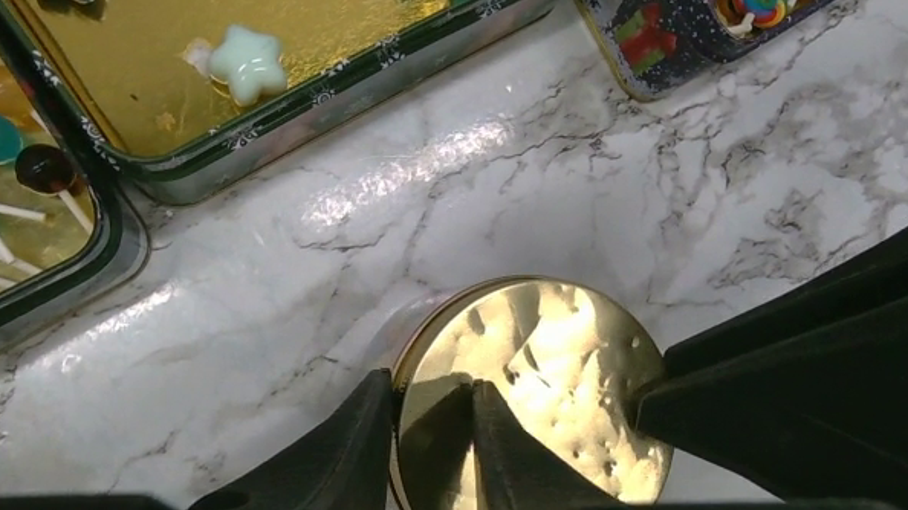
How far to go forward till I'm level with the round gold lid? Measure in inches.
0.6
In order to align with the round gold lid, should the arm translate left or right?
right
